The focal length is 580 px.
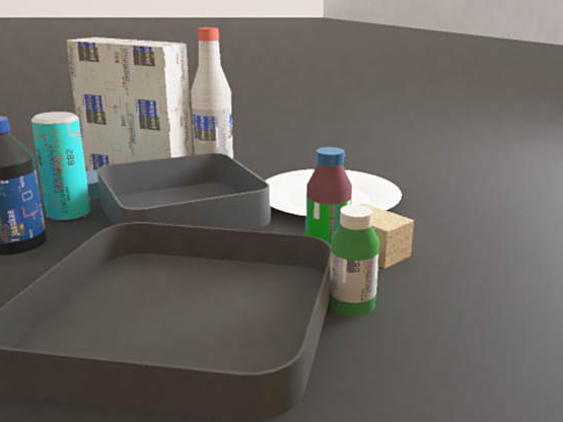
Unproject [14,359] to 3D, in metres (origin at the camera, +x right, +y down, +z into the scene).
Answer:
(-0.195, 0.109, 0.443)

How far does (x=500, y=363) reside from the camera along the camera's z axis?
0.48m

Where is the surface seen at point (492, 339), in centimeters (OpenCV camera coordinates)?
(19.2, 11.7, 51.0)

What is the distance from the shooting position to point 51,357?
435 millimetres

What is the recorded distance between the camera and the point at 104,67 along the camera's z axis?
2.854ft

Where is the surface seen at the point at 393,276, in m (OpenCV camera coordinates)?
(0.123, 0.072, 0.625)

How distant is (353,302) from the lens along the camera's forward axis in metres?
0.55

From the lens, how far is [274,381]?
1.352 feet

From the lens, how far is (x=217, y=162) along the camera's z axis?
0.90m

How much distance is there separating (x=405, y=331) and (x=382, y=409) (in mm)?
111

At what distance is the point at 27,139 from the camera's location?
3.823 feet

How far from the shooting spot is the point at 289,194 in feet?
2.83

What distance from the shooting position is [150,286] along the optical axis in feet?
1.98

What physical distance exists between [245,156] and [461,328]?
62.0 cm

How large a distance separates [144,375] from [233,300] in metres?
0.16

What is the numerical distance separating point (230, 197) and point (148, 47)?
0.27 metres

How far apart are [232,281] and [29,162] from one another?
0.887 ft
